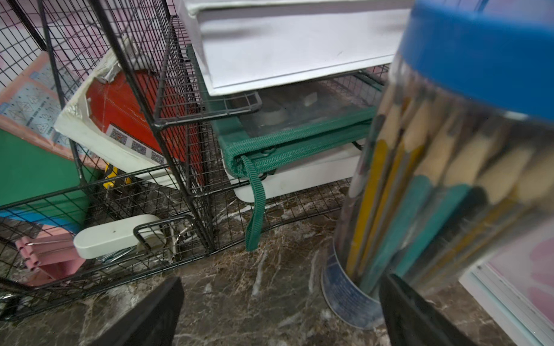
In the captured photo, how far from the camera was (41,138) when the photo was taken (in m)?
0.227

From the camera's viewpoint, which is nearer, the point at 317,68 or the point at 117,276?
the point at 317,68

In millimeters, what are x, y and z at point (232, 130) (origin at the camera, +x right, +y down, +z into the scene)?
(-35, -31, 160)

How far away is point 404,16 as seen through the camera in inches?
6.09

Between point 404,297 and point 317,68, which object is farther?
point 317,68

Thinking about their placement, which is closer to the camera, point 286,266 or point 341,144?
point 341,144

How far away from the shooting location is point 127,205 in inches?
10.14

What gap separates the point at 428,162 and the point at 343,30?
118mm

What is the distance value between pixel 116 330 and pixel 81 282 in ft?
0.662

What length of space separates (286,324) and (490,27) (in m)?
0.206

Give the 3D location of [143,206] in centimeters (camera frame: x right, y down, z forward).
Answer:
(-17.0, 4.0, 26.0)

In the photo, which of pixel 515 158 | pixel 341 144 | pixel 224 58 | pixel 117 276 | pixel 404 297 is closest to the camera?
pixel 515 158

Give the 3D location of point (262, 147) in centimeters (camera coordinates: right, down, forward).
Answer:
(-1.1, -1.8, 15.2)

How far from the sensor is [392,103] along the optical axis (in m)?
0.075

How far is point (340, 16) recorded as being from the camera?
13.6 cm

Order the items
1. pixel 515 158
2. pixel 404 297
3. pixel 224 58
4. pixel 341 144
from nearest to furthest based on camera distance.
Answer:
1. pixel 515 158
2. pixel 404 297
3. pixel 224 58
4. pixel 341 144

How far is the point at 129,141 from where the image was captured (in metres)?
0.202

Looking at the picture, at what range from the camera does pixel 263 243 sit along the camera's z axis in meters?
0.226

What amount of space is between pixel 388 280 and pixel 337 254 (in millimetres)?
61

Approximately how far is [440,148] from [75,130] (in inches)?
9.75

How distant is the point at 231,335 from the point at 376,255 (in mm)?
143

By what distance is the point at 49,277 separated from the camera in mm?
170

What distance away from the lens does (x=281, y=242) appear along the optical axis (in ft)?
0.743
